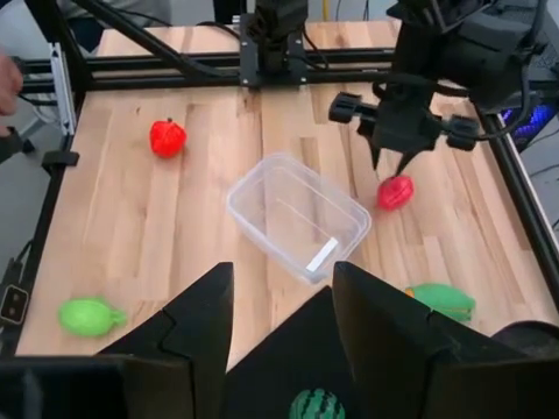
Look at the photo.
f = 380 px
**Which is farther from the spot the photo was taken from, the spot at (x=383, y=155) or the spot at (x=330, y=350)?
A: the spot at (x=383, y=155)
B: the spot at (x=330, y=350)**
A

**Give me the range from the camera to the spot at (x=52, y=240).
A: 88.7 cm
B: 20.2 cm
C: 33.0 cm
D: 54.1 cm**
D

**the depth at the spot at (x=232, y=211)?
A: 35.2 cm
B: 50.0 cm**
B

